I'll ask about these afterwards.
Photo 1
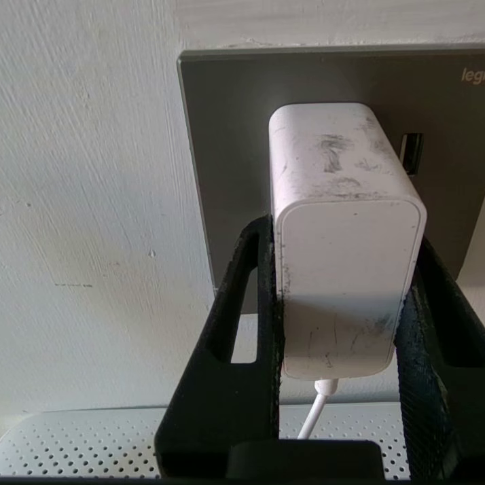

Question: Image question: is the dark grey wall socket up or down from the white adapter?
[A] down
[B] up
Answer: [B]

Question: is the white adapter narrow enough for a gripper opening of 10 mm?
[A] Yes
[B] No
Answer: [B]

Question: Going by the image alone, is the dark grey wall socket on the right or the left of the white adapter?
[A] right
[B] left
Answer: [A]

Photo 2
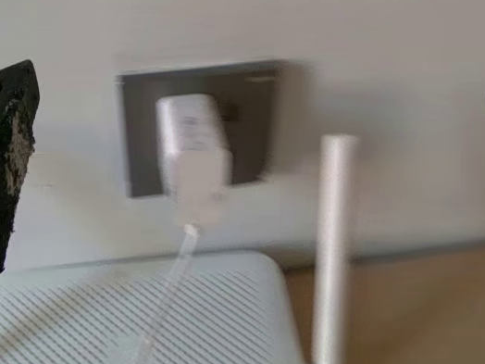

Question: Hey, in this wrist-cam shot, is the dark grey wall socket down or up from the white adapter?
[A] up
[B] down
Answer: [A]

